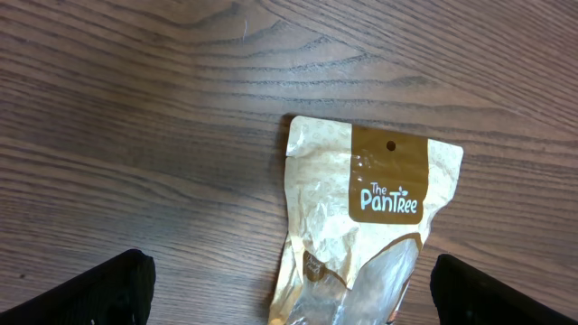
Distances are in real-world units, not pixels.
Q1. How far is the spot at pixel 189,209 from the spot at pixel 252,203? Use a full sentence.
A1. The distance from the spot at pixel 189,209 to the spot at pixel 252,203 is 0.046 meters.

Q2. What's the camera's distance to the spot at pixel 329,26? Use a full sentence.
A2. The distance from the camera to the spot at pixel 329,26 is 0.200 meters.

Q3. Along the viewing direction, how far away is the spot at pixel 189,209? Use a full sentence.
A3. The scene depth at the spot at pixel 189,209 is 0.215 meters.

Q4. Find the distance between the spot at pixel 444,53 and the camera. Use a full sentence.
A4. In camera coordinates, the spot at pixel 444,53 has a depth of 0.220 meters.

Q5. closer to camera: the spot at pixel 218,37 or the spot at pixel 439,230? Use a full sentence.
A5. Between the spot at pixel 218,37 and the spot at pixel 439,230, the one that comes first in depth is the spot at pixel 218,37.

